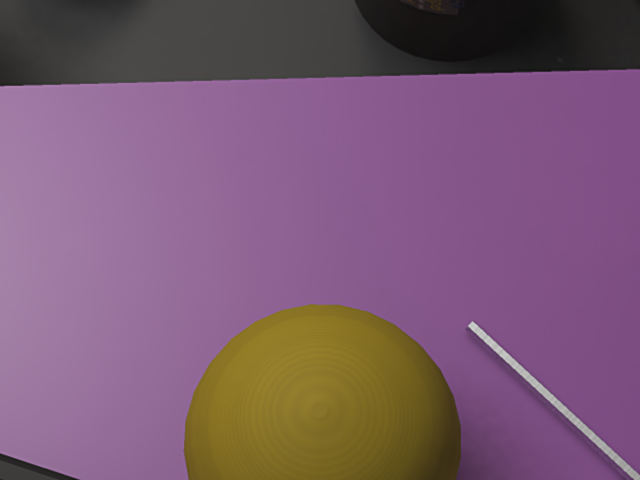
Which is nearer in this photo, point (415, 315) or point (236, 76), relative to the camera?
point (415, 315)

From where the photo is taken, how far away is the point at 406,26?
63.5 cm

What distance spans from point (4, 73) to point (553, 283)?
1.221ft

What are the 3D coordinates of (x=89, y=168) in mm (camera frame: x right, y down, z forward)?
(-55, -17, 363)

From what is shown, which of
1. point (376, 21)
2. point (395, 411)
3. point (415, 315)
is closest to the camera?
point (395, 411)

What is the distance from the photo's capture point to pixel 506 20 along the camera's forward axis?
0.631 metres

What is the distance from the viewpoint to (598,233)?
354mm

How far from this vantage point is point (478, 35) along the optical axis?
634 mm

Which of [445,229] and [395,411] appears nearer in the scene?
[395,411]

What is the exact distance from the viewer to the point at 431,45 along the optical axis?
64.2cm

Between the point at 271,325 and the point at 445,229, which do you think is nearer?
the point at 271,325

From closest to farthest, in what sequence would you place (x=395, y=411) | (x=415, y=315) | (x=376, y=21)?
(x=395, y=411) < (x=415, y=315) < (x=376, y=21)

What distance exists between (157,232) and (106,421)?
4.7 centimetres

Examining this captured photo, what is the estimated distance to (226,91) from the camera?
0.369 metres

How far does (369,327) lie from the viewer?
299 mm

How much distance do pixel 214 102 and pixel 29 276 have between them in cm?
6.1

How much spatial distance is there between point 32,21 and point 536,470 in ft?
1.321

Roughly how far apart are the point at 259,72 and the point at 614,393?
345mm

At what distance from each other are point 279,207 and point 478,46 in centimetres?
30.6

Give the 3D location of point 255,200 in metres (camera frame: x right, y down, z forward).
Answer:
(-0.015, -0.009, 0.359)

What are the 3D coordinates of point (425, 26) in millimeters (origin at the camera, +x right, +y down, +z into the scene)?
(44, -89, 628)

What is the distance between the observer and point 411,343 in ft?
0.993

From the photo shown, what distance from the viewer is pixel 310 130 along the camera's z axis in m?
0.365
